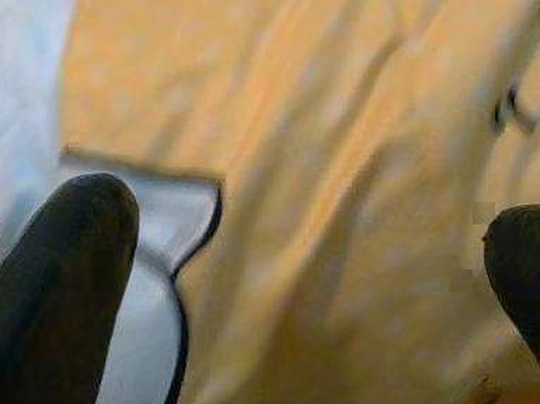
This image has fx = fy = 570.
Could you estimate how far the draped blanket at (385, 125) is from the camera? 25.5 cm.
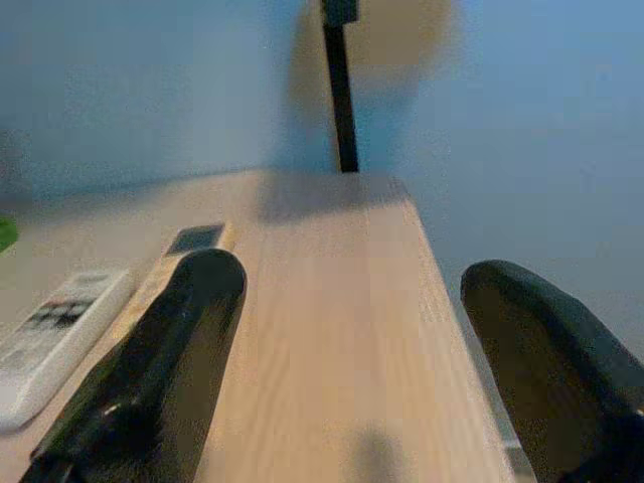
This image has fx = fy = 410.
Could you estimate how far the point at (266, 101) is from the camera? 44.0 cm.
